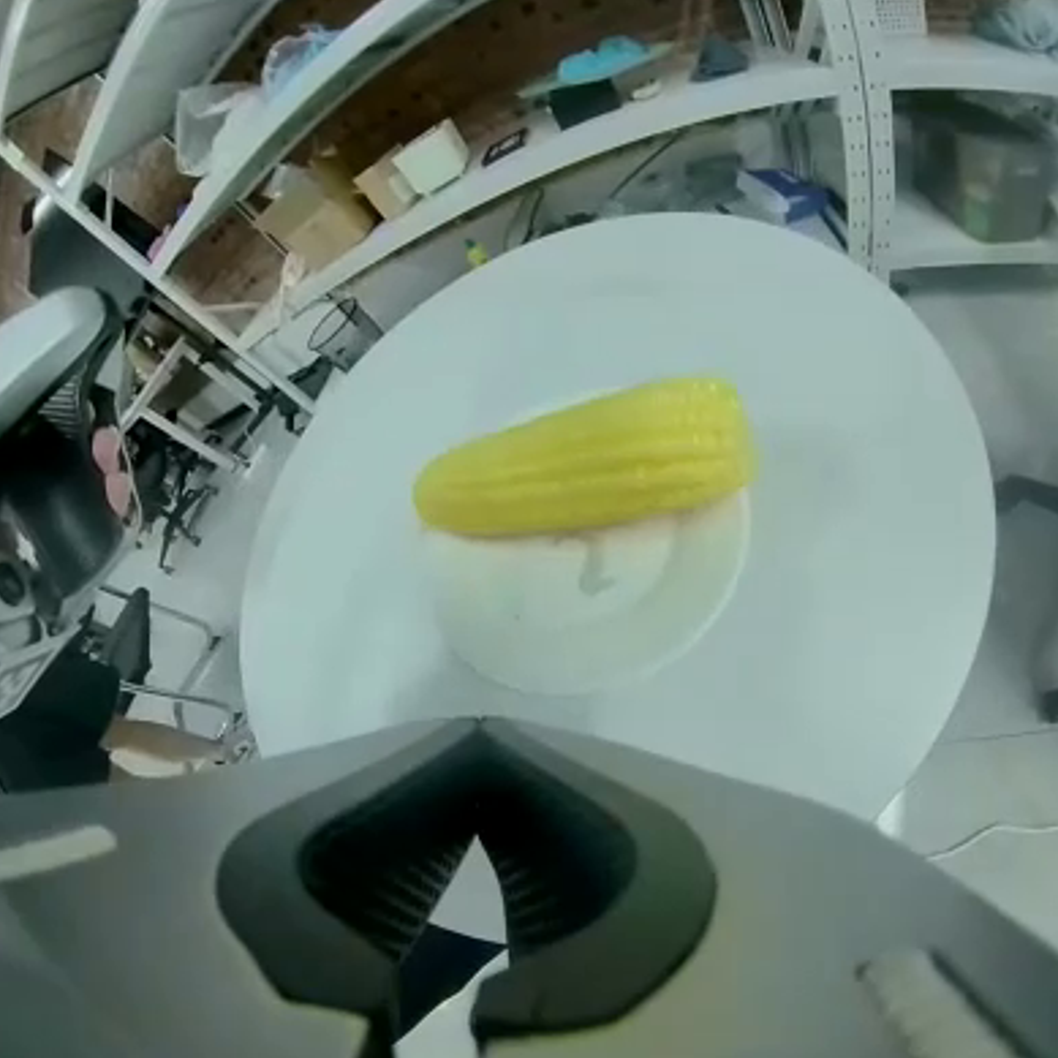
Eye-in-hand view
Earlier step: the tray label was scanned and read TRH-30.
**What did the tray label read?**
TRH-30

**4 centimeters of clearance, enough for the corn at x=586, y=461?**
No.

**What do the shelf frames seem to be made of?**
They seem to be made of white-painted metal.

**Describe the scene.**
A yellow ear of corn rests on a pale plate on a round white table, with a gripper's jaws in the foreground. Behind the table are white metal shelves holding boxes, plastic bags and other items. Part of another device is visible at the left edge.

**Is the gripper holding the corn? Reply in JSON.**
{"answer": "no"}

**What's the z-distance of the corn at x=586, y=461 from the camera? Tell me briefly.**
Close to 15.5 centimeters.

